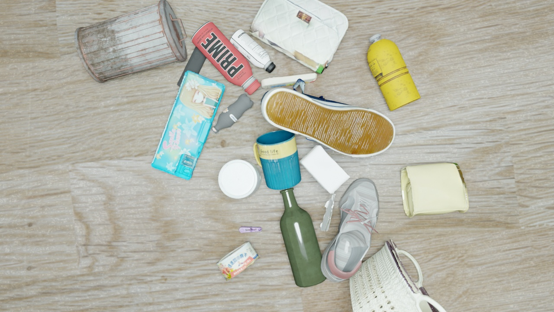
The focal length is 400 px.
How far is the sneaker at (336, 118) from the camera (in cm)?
83.4
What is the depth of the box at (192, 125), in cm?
88.1
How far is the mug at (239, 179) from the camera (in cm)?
84.9
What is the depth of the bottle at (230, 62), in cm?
87.7
